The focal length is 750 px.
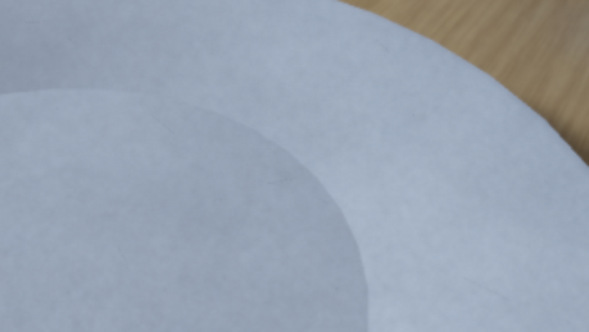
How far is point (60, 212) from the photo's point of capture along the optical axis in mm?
183

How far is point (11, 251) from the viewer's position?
171 millimetres

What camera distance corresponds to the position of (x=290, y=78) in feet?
0.737

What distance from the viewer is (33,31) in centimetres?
23.7

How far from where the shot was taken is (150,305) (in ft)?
0.529

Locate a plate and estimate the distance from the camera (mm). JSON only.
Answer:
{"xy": [155, 231], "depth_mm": 179}

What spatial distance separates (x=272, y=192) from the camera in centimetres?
19.3

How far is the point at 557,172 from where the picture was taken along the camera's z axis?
0.591 feet

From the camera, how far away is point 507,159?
0.187 m
